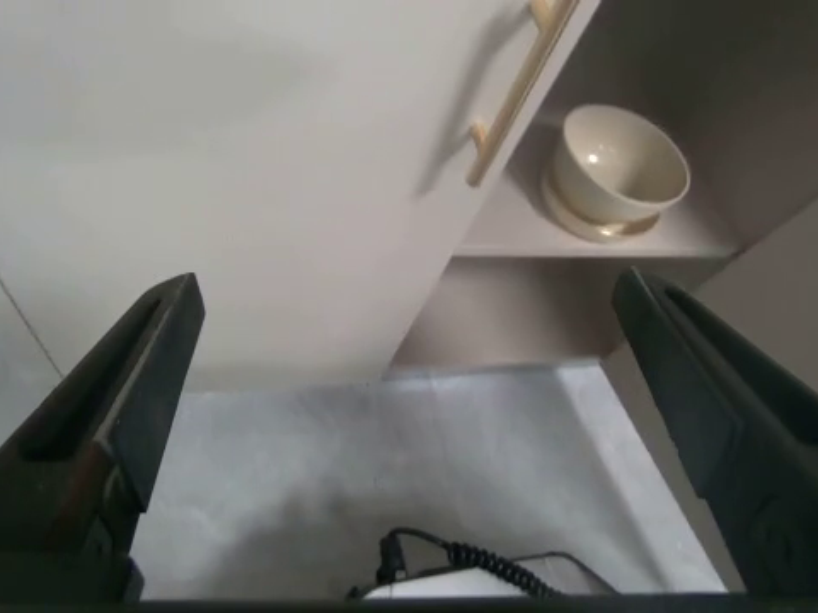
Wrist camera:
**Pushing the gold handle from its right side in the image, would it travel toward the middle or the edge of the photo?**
the middle

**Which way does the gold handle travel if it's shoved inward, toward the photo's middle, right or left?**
left

